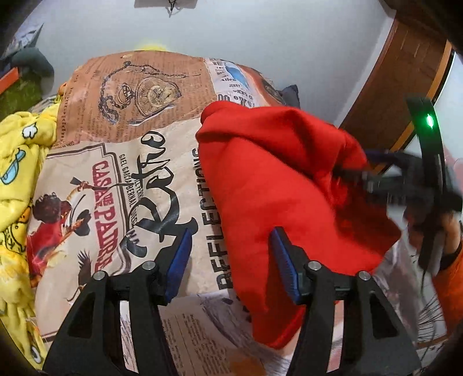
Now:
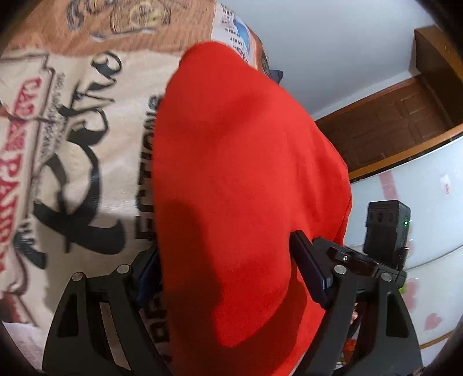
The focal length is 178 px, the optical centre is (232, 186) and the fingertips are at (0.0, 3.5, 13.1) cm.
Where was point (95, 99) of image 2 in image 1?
[156, 163]
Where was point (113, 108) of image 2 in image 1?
[171, 163]
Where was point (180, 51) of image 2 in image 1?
[198, 113]
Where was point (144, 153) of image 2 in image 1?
[199, 179]
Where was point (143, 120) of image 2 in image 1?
[193, 164]
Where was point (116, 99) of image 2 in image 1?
[171, 158]
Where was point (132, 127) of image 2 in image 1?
[188, 169]
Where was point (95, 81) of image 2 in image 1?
[151, 153]
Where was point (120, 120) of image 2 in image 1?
[179, 168]
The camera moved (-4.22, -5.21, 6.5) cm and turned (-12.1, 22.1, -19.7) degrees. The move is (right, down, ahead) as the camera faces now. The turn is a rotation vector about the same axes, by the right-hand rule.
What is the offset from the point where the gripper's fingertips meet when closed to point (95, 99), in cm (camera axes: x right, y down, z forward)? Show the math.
Same point in image 1: (156, 163)
Lens distortion: too large to triangulate
Depth by eye ≈ 13.4 cm
Right of the camera ≈ -15.0 cm
Down from the camera ≈ -9.6 cm
Offset = (right, down, depth) - fingertips = (-15.0, -9.6, 13.4) - (0.0, 3.5, 13.1) = (-15.0, -13.1, 0.3) cm
Between the fingers? no
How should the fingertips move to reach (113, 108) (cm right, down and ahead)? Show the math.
Same point in image 1: (171, 163)
Lens distortion: too large to triangulate
Depth by eye ≈ 11.7 cm
Right of the camera ≈ -10.2 cm
Down from the camera ≈ -6.8 cm
Offset = (right, down, depth) - fingertips = (-10.2, -6.8, 11.7) - (0.0, 3.5, 13.1) = (-10.2, -10.3, -1.4) cm
Between the fingers? no
